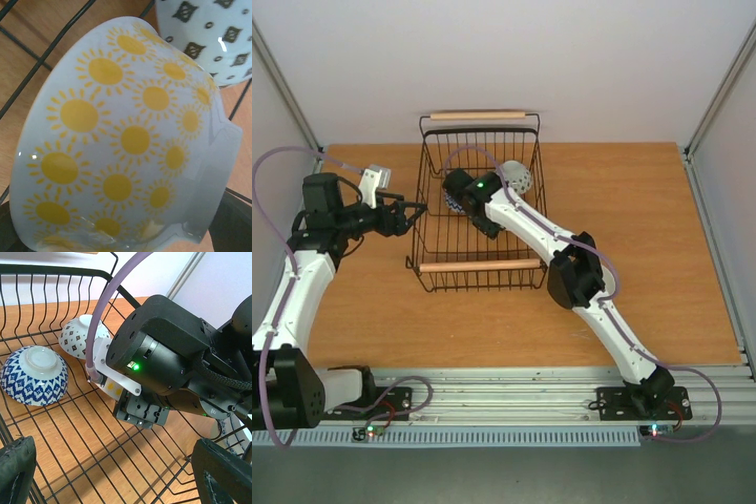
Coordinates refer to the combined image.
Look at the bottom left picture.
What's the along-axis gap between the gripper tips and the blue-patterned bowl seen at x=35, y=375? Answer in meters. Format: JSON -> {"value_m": 0.210}
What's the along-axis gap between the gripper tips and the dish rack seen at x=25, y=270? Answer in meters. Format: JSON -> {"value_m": 0.298}
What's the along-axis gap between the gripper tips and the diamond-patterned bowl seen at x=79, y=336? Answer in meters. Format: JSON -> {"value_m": 0.322}
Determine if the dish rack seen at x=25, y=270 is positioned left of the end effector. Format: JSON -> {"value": true}
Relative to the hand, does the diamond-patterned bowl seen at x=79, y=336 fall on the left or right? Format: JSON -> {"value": "left"}
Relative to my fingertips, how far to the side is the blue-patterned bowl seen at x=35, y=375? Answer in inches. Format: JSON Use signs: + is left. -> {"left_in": 4.8}
